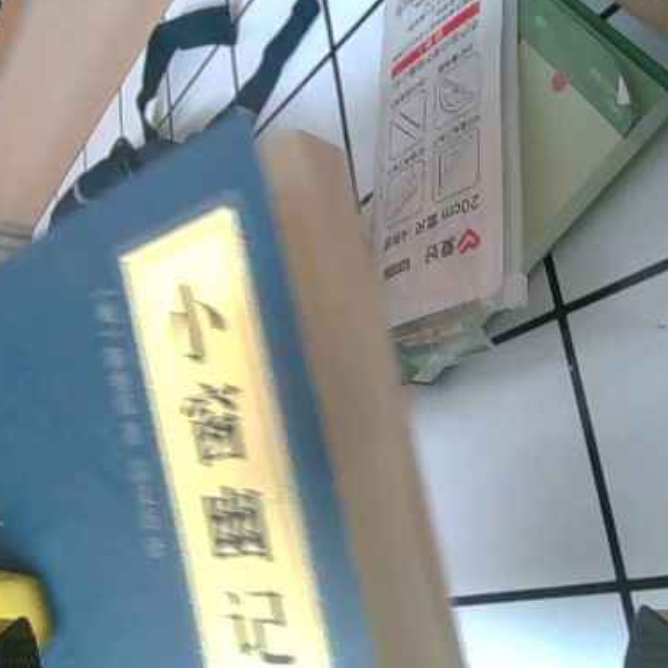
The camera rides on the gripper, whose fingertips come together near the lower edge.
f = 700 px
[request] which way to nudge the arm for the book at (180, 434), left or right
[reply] left
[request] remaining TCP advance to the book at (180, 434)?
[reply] ~1.8 inches
